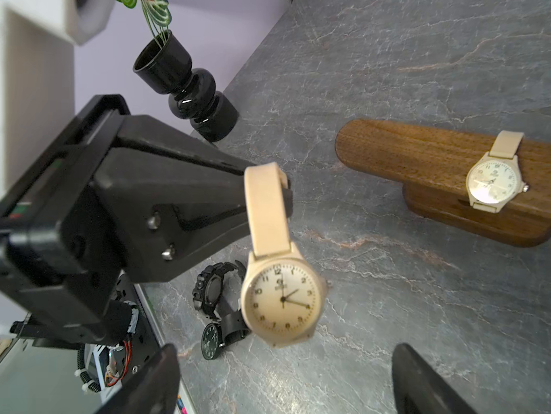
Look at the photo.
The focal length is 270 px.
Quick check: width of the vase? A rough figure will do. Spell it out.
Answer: ten centimetres
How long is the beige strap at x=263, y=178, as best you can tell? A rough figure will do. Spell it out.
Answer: three centimetres
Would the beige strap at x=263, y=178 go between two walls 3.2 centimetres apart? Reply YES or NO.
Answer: YES
